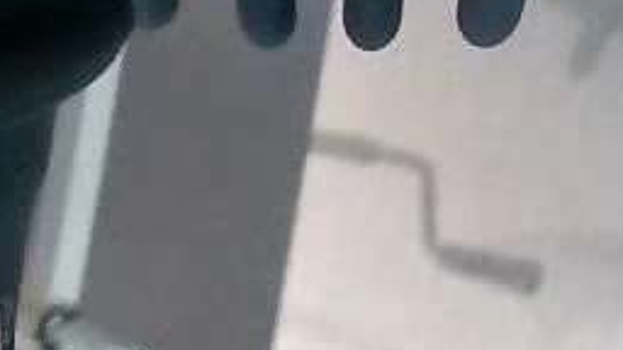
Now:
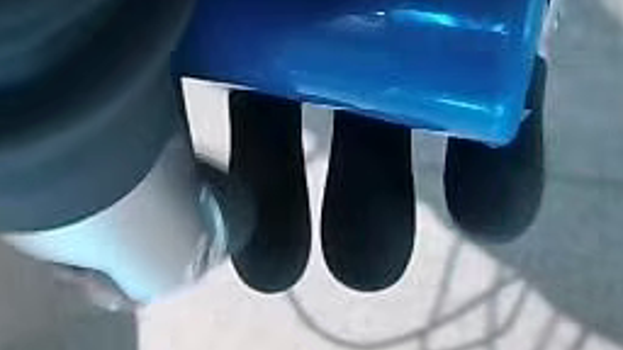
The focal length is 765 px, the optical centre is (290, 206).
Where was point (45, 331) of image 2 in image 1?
out of view
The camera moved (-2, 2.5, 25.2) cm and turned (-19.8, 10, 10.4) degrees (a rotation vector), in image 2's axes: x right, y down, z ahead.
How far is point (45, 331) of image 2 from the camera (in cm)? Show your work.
Same point in image 1: out of view, so can't triangulate
Depth ~ 55.5 cm
